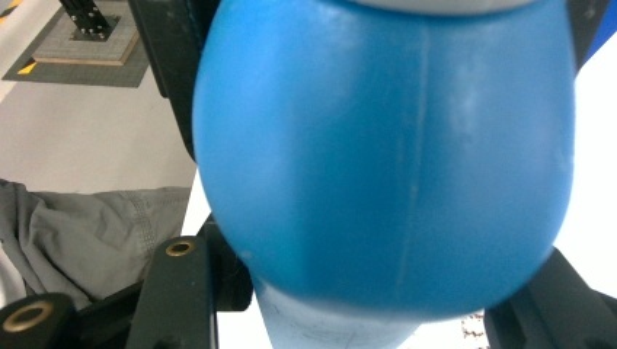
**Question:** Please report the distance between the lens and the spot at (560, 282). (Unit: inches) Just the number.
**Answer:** 2.5

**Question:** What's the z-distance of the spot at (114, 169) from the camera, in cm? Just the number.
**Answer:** 109.8

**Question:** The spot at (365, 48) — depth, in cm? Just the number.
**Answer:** 4.4

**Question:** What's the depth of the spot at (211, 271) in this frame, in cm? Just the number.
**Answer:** 7.1

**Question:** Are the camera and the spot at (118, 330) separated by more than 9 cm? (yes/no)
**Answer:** no

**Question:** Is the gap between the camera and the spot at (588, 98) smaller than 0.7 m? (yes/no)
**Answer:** yes

